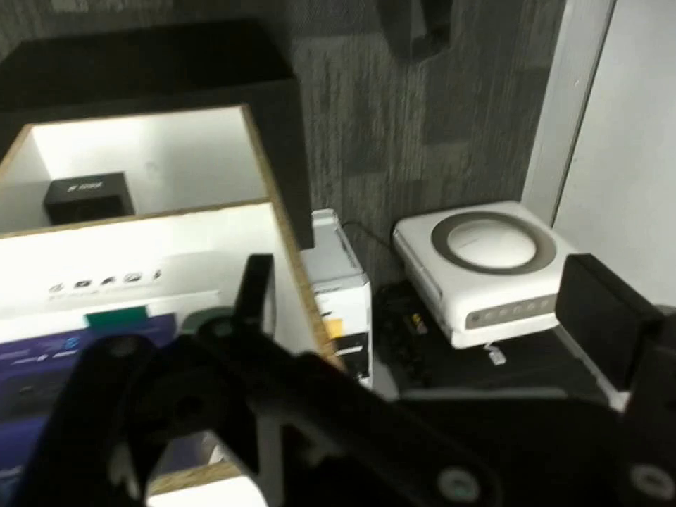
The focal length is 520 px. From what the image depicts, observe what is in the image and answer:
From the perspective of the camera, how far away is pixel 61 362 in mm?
390

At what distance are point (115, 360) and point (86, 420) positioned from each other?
0.017m

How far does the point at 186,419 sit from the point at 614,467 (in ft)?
0.273

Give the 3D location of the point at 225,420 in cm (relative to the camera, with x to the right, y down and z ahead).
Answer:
(-2.5, 3.7, 11.5)

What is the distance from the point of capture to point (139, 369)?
0.098 metres

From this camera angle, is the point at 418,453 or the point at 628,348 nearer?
the point at 418,453

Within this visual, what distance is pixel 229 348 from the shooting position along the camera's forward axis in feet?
0.354

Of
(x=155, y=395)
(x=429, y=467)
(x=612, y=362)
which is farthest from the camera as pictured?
(x=612, y=362)

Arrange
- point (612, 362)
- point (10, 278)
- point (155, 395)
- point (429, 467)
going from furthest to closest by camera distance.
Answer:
point (10, 278) > point (612, 362) > point (155, 395) > point (429, 467)

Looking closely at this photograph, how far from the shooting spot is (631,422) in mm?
77

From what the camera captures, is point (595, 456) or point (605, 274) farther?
point (605, 274)

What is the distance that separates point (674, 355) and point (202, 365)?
9.4 cm

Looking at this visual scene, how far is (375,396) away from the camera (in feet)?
0.282

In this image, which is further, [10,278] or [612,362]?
[10,278]

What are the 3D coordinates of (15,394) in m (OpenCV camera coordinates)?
(-0.232, 0.101, 0.368)

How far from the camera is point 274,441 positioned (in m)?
0.099

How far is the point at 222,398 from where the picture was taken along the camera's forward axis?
0.381ft

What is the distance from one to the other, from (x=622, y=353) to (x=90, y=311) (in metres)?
0.382

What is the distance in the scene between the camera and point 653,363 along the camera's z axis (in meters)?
0.094

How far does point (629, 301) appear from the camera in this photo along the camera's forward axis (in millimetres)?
129

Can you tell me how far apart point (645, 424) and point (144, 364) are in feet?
0.282

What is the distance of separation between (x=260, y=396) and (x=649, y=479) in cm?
6.2

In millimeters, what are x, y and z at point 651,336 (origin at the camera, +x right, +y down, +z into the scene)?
(71, 19, 117)
